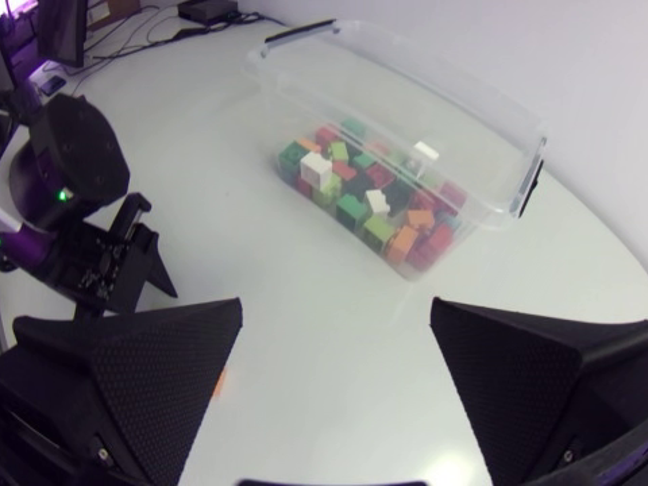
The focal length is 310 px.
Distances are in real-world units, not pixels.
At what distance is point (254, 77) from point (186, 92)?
35.8 cm

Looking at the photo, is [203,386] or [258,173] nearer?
[203,386]

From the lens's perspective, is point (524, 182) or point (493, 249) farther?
point (493, 249)

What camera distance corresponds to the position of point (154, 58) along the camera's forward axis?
0.604 m

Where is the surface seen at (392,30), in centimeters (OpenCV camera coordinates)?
(14.0, -45.2, 52.8)

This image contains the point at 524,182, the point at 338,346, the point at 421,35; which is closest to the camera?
the point at 524,182

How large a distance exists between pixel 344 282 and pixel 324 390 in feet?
0.392

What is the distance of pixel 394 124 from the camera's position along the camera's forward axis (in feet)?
1.261

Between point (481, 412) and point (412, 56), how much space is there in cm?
36.6

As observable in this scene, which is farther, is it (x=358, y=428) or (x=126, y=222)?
(x=358, y=428)

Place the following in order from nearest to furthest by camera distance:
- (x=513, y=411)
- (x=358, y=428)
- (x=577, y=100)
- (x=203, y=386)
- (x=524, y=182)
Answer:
(x=513, y=411), (x=203, y=386), (x=524, y=182), (x=358, y=428), (x=577, y=100)

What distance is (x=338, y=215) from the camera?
0.359 metres

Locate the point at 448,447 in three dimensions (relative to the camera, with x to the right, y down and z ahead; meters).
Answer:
(0.123, 0.212, 0.244)

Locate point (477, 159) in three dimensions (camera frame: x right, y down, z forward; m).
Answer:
(0.185, -0.099, 0.329)

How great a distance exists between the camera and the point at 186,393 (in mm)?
68

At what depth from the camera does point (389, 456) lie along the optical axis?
241 millimetres

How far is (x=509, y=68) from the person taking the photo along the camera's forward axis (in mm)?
412

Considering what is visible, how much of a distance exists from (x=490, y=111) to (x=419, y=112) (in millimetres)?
95

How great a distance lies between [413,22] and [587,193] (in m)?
0.493

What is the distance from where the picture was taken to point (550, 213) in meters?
0.412

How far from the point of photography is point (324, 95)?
221 millimetres

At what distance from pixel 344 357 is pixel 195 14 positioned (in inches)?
40.53

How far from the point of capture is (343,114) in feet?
0.699
